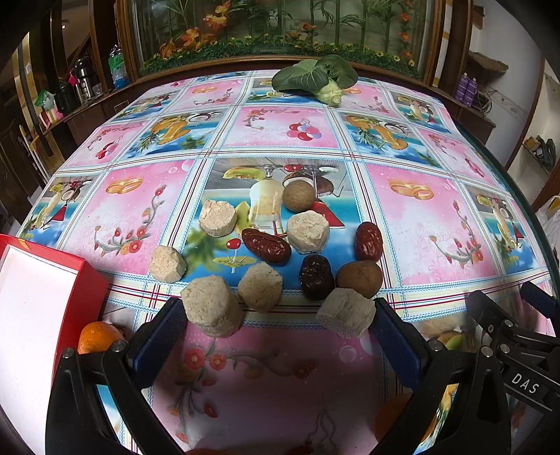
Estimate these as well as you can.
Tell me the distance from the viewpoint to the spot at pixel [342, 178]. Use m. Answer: 0.180 metres
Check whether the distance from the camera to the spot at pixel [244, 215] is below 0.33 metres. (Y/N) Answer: Y
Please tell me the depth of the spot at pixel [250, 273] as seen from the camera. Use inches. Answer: 4.4 inches
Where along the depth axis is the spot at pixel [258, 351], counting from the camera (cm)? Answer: 10.0 centimetres
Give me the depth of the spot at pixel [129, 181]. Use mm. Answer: 183 millimetres
